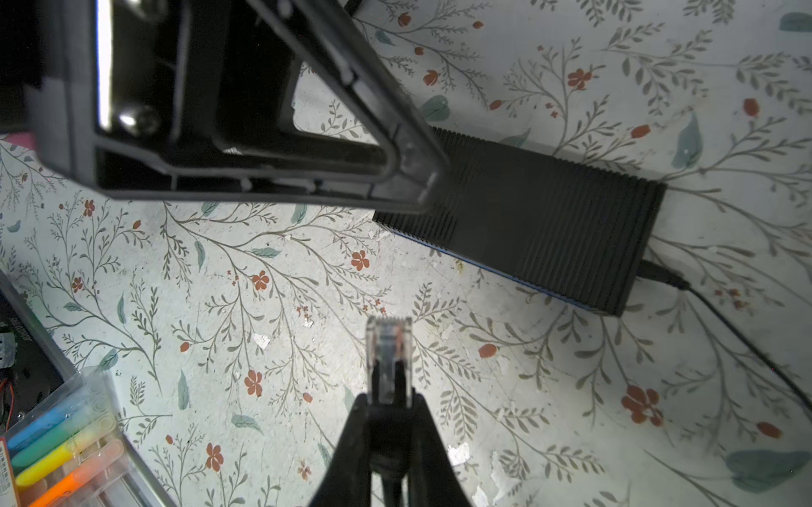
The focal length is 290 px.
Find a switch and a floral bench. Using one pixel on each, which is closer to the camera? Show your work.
Switch: at (527, 228), depth ~ 15.5 cm
Floral bench: at (263, 263), depth ~ 23.5 cm
Depths: 15.5 < 23.5
Closer to the camera: switch
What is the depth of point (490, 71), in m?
0.200
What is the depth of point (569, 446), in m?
0.157
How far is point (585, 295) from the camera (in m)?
0.142
